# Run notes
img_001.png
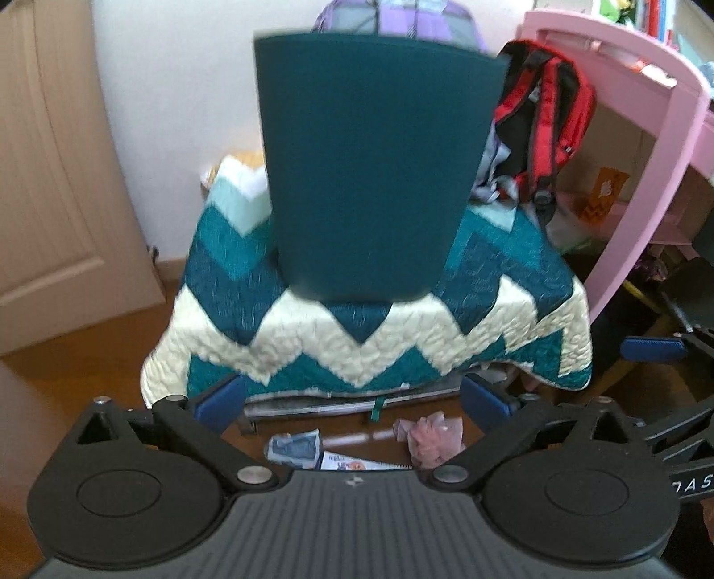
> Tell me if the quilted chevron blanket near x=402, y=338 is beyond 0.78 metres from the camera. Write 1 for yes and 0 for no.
0
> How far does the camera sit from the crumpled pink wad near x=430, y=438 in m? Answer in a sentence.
The crumpled pink wad near x=430, y=438 has a depth from the camera of 0.585 metres.
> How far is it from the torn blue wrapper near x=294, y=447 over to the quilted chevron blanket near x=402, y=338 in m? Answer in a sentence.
The estimated distance from the quilted chevron blanket near x=402, y=338 to the torn blue wrapper near x=294, y=447 is 0.353 metres.
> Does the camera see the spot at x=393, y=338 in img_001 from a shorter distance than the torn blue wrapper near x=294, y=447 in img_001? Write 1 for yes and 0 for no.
1
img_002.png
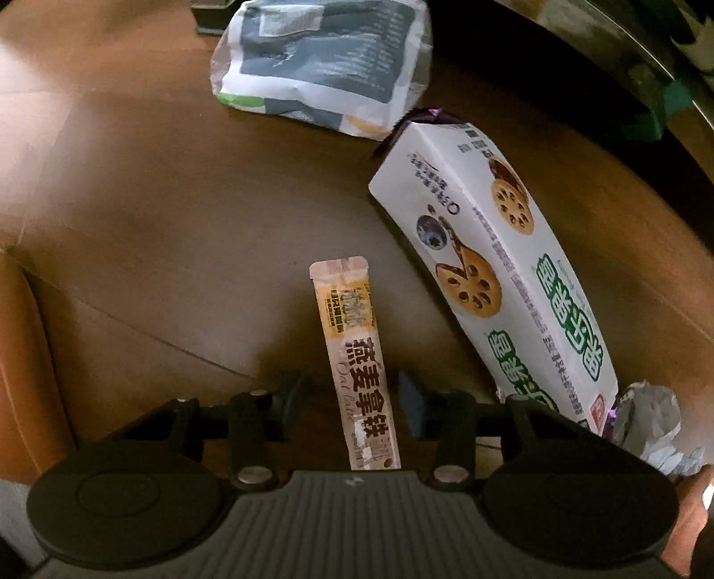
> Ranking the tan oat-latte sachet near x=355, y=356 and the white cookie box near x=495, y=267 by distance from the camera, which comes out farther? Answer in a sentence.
Seen from the camera, of the tan oat-latte sachet near x=355, y=356 and the white cookie box near x=495, y=267 the further one is the tan oat-latte sachet.
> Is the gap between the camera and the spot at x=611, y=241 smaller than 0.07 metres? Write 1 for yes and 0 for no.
0
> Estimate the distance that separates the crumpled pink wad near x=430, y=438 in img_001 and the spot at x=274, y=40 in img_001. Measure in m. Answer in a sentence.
The Euclidean distance from the crumpled pink wad near x=430, y=438 in img_001 to the spot at x=274, y=40 in img_001 measures 0.639 metres.
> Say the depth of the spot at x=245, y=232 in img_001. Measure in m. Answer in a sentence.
From where the picture was taken, the spot at x=245, y=232 in img_001 is about 0.488 metres away.
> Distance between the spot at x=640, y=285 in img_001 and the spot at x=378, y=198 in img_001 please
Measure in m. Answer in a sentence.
The vector from the spot at x=640, y=285 in img_001 to the spot at x=378, y=198 in img_001 has a length of 0.745 metres.
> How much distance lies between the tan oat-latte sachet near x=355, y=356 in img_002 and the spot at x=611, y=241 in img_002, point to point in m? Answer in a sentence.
The tan oat-latte sachet near x=355, y=356 in img_002 and the spot at x=611, y=241 in img_002 are 0.186 metres apart.
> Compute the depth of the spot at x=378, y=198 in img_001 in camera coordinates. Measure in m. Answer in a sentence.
The camera depth at the spot at x=378, y=198 in img_001 is 0.286 metres.
